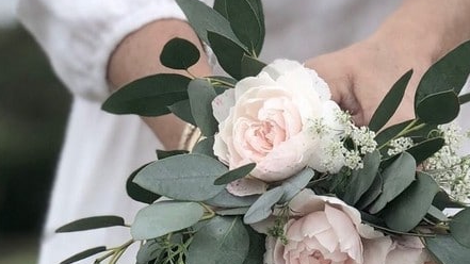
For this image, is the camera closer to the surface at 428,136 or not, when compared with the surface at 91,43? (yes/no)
Yes
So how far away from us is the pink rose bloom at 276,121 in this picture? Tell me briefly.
Around 1.084 m.
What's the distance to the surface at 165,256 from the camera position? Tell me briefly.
1.101 m from the camera.
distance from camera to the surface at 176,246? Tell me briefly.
Roughly 1.094 m.
